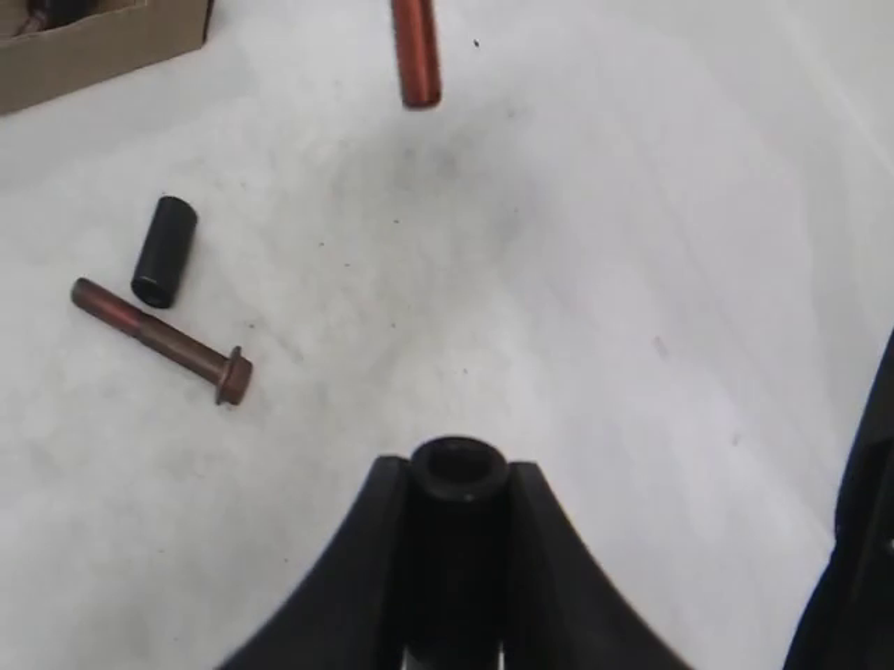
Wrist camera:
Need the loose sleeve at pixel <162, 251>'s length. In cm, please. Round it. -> approx. 4cm
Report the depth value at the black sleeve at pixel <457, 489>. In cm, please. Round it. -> approx. 10cm
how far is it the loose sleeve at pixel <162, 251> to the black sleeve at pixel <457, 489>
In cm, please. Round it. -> approx. 20cm
